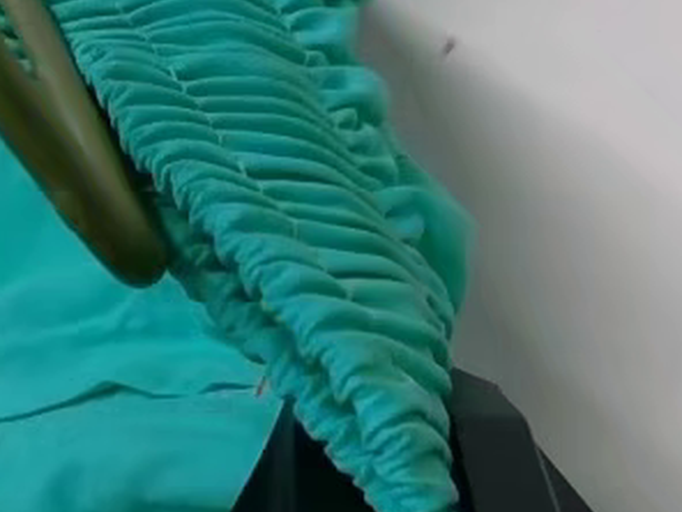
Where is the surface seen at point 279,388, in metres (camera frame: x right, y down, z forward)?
(-0.005, 0.011, 0.071)

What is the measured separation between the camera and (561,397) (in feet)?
0.577

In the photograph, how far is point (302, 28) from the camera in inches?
4.47

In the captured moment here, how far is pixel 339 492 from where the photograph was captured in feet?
0.219

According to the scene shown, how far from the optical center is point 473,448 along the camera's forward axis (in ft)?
0.235

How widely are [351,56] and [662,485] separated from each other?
101 millimetres

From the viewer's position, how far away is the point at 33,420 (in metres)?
0.135

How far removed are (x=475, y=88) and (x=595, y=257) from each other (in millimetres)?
47

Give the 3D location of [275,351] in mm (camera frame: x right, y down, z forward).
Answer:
(-5, 8, 72)

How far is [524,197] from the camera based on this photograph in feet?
0.640

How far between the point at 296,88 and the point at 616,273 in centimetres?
11.1

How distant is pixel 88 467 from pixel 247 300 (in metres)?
0.061

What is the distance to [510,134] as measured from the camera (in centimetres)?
20.1

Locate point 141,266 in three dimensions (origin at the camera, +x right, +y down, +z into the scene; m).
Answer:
(-0.017, 0.001, 0.076)

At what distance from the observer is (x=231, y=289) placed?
7.6cm

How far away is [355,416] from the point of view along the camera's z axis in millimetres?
68

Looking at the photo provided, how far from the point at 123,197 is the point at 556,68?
5.84 inches
